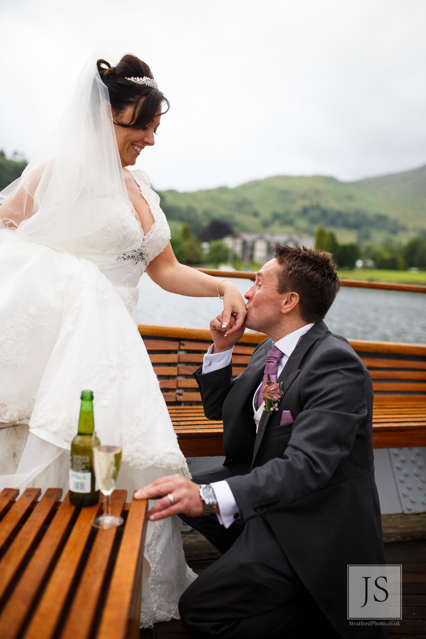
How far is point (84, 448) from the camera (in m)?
1.122
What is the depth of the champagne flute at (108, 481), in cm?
104.1
